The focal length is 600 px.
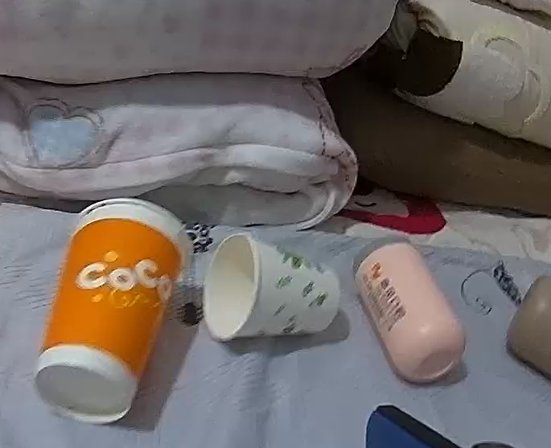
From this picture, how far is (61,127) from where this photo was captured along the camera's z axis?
18.79 inches

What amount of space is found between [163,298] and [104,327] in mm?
56

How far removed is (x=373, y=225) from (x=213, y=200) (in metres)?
0.19

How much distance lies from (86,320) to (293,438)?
0.15 m

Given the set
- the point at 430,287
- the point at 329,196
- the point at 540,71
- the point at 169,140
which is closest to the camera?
the point at 430,287

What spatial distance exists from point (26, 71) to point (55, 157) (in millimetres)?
77

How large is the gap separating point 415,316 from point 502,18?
0.40 m

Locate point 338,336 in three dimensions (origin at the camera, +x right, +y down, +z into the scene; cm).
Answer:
(5.0, 8.6, 46.2)

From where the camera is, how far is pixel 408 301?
436 millimetres

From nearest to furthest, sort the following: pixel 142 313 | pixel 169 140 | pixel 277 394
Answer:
pixel 142 313 → pixel 277 394 → pixel 169 140

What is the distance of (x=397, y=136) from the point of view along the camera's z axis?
2.221 feet

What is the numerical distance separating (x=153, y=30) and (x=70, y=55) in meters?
0.07

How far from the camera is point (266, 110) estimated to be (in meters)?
0.52

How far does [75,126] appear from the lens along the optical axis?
47.9 cm

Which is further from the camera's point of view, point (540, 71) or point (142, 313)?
point (540, 71)

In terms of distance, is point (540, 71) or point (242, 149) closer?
point (242, 149)

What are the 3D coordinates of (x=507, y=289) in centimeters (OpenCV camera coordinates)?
(23.9, 6.1, 58.1)

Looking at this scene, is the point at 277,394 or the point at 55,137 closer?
the point at 277,394

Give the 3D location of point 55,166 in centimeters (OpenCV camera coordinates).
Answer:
(-18.0, -4.9, 47.3)

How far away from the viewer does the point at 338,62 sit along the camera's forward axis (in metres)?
0.54

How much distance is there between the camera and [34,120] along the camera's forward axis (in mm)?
475

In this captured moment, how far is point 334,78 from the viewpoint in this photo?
708 mm

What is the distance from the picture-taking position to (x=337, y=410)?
0.40m
